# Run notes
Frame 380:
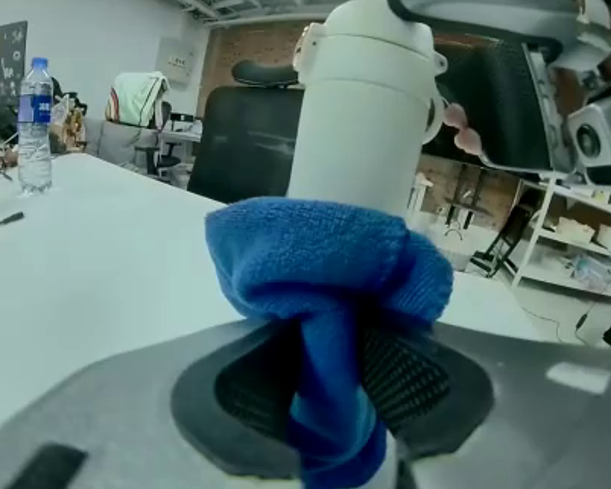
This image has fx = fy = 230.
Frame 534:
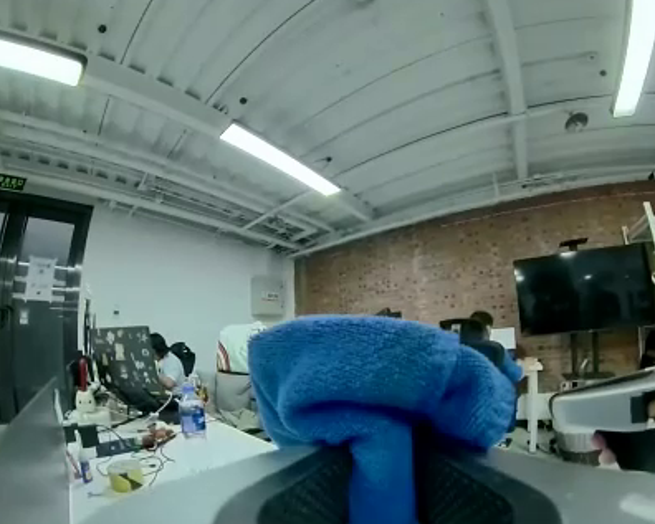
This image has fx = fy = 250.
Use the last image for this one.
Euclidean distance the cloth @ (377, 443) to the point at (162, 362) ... 2691 mm
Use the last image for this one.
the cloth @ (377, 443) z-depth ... 68 mm
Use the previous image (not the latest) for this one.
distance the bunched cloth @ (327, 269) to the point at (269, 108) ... 807 mm
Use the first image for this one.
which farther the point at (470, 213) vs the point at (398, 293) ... The point at (470, 213)
